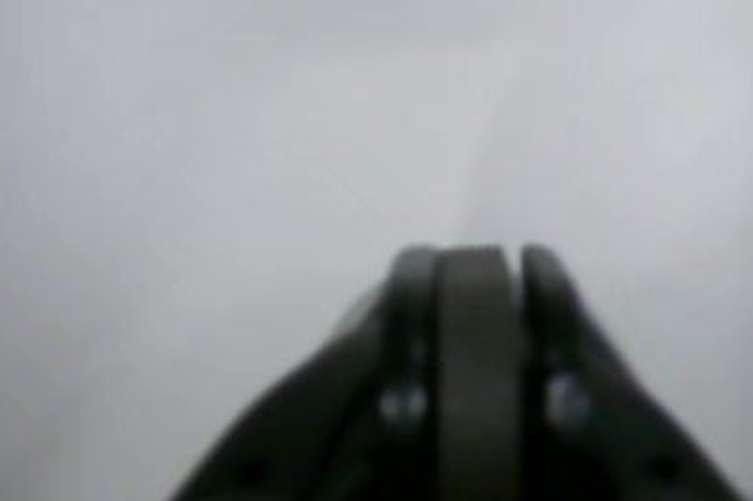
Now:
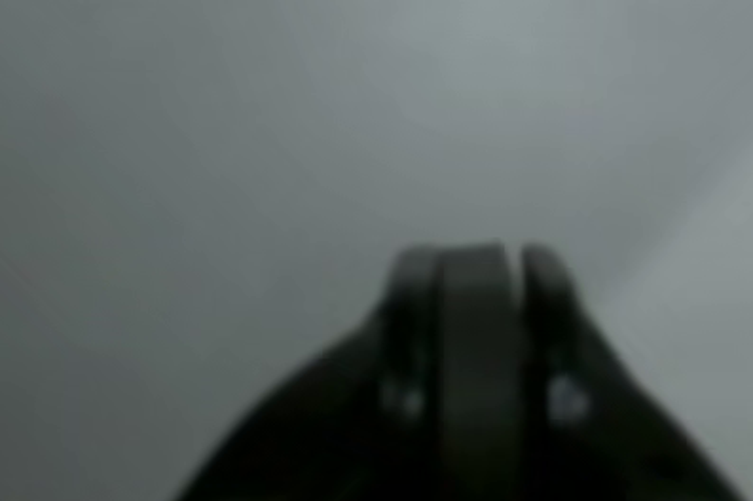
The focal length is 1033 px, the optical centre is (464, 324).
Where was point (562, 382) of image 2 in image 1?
on the gripper
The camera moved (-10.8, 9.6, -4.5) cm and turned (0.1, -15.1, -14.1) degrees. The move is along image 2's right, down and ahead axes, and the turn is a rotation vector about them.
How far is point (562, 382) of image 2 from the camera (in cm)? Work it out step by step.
In image 1: it moves with the camera, so can't triangulate
Depth: about 9.4 cm
